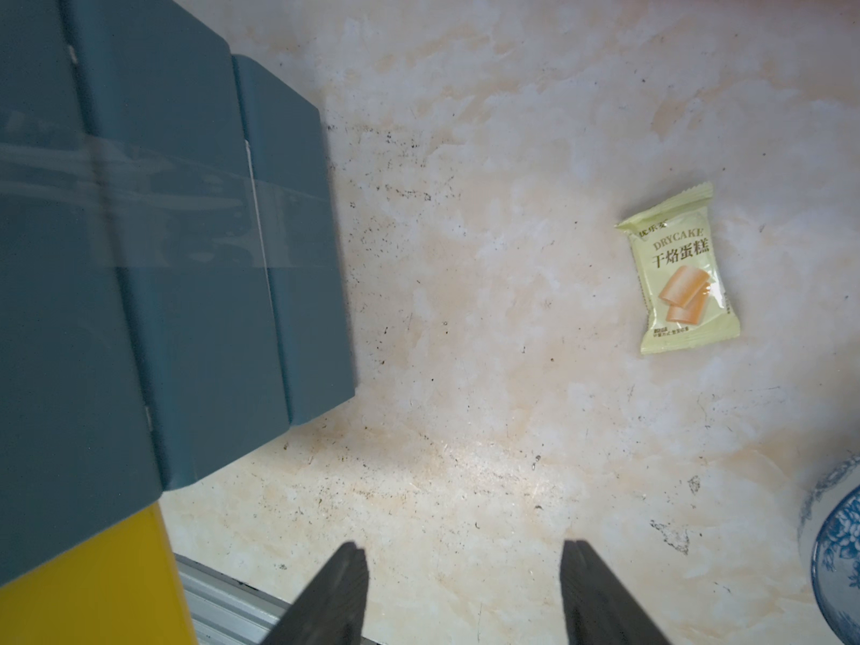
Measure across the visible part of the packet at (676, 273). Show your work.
Real span ≈ 8.3 cm
Opposite edges: (663, 201), (691, 346)
Apparent span = sqrt((691 - 663)^2 + (346 - 201)^2) = 148 px
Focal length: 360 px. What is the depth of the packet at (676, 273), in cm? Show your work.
Depth = focal length * real span / apparent span = 360 * 8.3 / 148 = 20.2 cm
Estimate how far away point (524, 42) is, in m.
0.23
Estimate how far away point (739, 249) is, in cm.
21.3
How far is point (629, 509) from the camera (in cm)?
25.2
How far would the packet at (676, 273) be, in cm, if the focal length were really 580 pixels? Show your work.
Depth = focal length * real span / apparent span = 580 * 8.3 / 148 = 32.5 cm
